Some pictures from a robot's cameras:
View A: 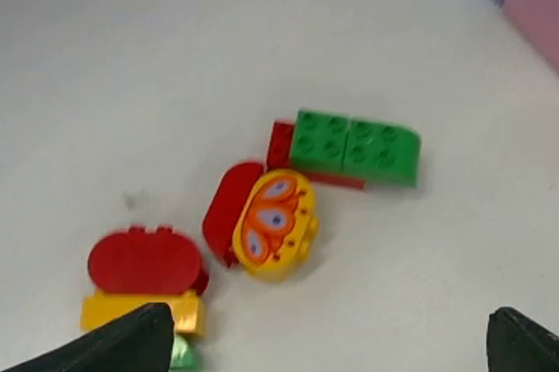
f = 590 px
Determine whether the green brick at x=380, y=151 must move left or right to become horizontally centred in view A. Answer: left
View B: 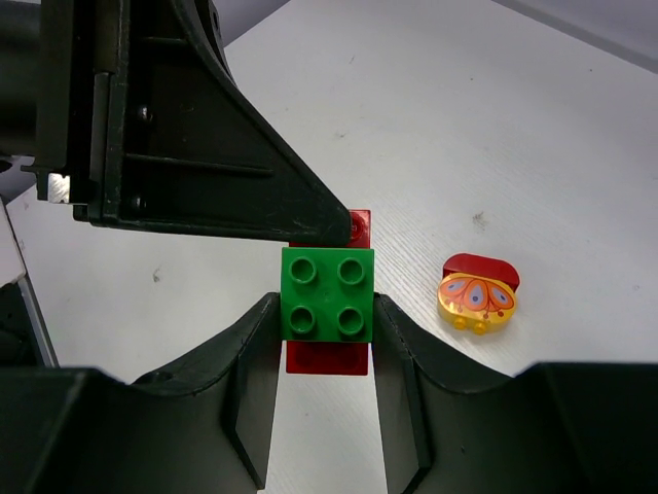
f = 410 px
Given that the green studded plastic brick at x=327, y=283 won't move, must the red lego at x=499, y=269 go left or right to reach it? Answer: left
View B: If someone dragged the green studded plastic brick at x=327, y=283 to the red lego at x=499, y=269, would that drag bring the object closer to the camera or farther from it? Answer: farther
